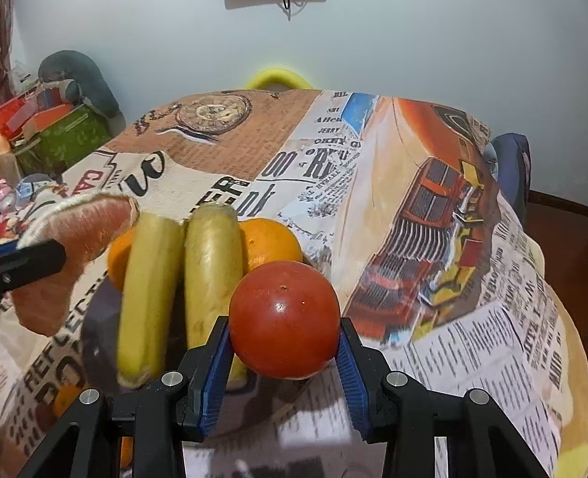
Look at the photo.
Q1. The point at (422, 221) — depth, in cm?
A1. It's about 26.2 cm away.

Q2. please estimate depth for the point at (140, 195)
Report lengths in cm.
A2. It's 32.2 cm away.

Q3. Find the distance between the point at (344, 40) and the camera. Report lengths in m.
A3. Looks like 0.928 m.

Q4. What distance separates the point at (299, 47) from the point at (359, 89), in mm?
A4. About 308 mm apart.

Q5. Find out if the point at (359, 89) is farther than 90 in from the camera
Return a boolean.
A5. false

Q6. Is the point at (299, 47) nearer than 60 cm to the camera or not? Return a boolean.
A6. false

